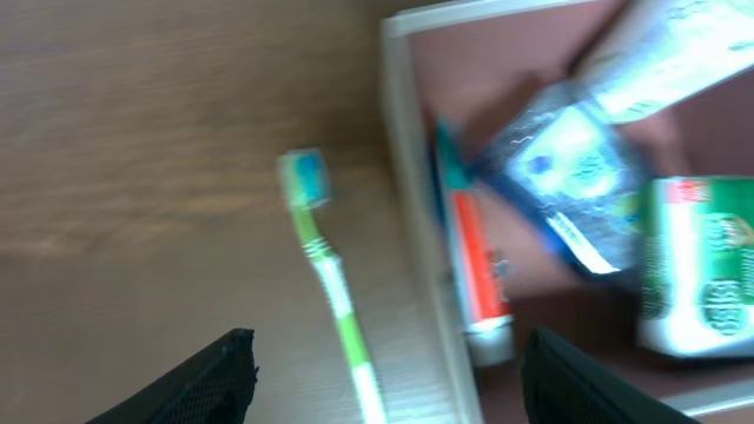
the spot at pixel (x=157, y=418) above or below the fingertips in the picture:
below
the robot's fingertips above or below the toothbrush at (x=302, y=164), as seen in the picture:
below
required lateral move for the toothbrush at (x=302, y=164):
left
